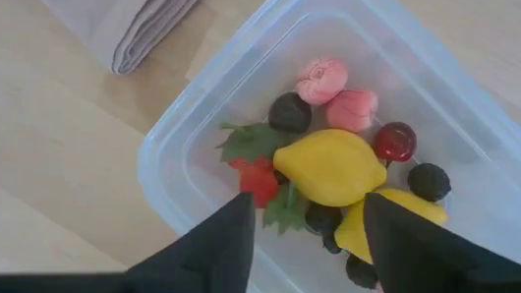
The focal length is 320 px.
lens-to-produce at (x=329, y=167) distance: 14.3 centimetres
the folded brown sheet at (x=139, y=20) L/R of the fingertips: left
fingertip line-up move for the produce at (x=329, y=167): right: 0.9 centimetres, then up: 0.2 centimetres
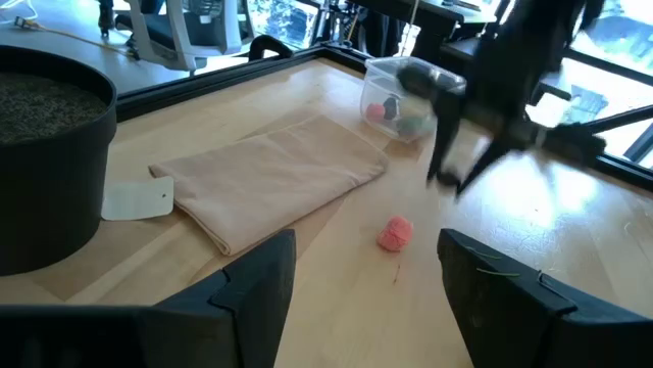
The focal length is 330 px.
lens-to-folded tan cloth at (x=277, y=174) distance: 32.3 centimetres
the black pot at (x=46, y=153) L/R of the fingertips: left
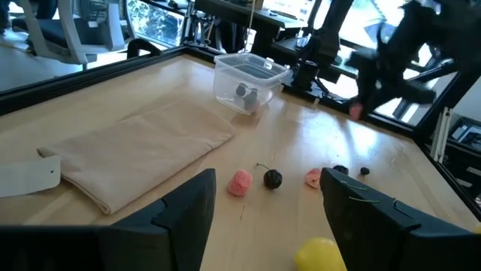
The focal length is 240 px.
lens-to-tupperware at (x=248, y=75) distance: 44.8 centimetres
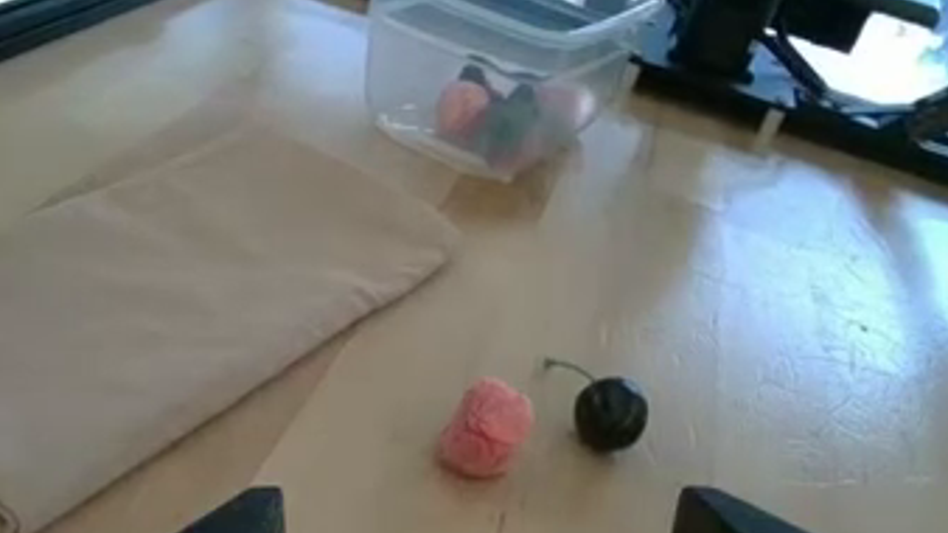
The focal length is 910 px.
lens-to-berries at (x=486, y=430) distance: 28.8 centimetres
